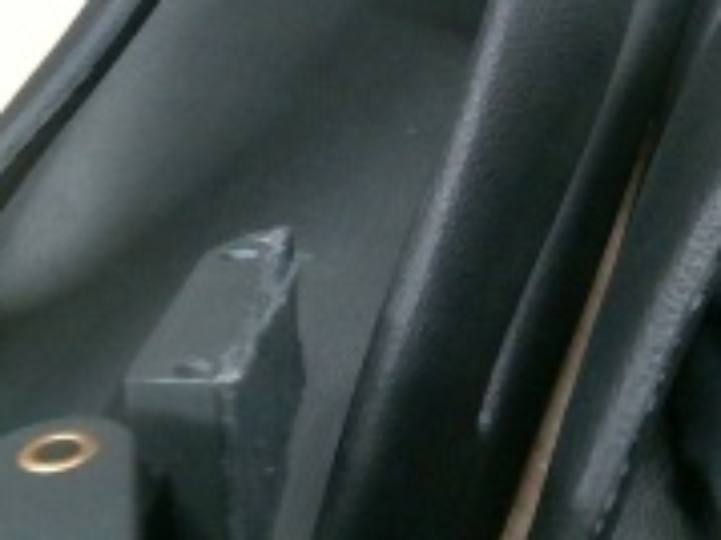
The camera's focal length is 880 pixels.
Query: Let me know the depth of point (106, 453).
[a] 17 millimetres
[b] 34 millimetres
[c] 68 millimetres
Result: [c] 68 millimetres
Query: Say the depth of point (94, 537).
[a] 118 millimetres
[b] 60 millimetres
Result: [b] 60 millimetres
Query: Could you figure out which of point (42, 42) and point (706, 199) is farther away?
[a] point (42, 42)
[b] point (706, 199)
Result: [a] point (42, 42)
Query: If I'm looking through this camera, how far away is point (501, 195)?
[a] 49 millimetres
[b] 84 millimetres
[c] 144 millimetres
Result: [b] 84 millimetres
Query: How far from the camera would you say point (682, 525) is?
[a] 90 millimetres
[b] 42 millimetres
Result: [a] 90 millimetres
